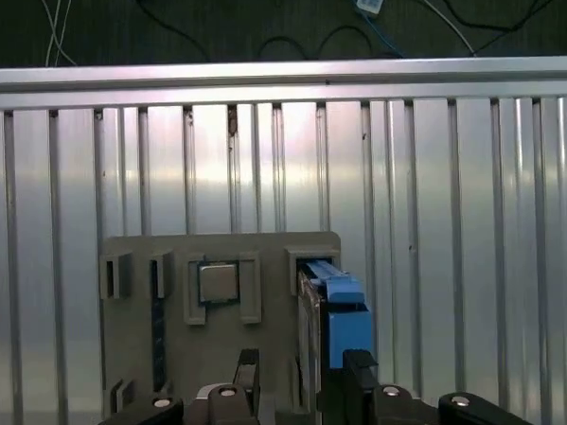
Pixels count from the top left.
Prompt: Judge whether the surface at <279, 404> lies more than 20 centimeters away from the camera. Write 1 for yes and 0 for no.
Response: 1

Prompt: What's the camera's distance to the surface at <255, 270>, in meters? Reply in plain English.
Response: Looking through the camera, the surface at <255, 270> is about 0.317 meters away.

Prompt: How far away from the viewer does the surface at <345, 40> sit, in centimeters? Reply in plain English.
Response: The surface at <345, 40> is at a depth of 118.6 centimeters.

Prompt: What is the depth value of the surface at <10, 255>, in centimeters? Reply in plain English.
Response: The camera sees the surface at <10, 255> at a depth of 32.8 centimeters.

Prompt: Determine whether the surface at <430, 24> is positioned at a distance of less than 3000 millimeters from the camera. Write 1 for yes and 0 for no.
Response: 1

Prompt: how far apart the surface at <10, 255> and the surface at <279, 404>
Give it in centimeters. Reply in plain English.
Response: The surface at <10, 255> and the surface at <279, 404> sit about 27.3 centimeters from each other.

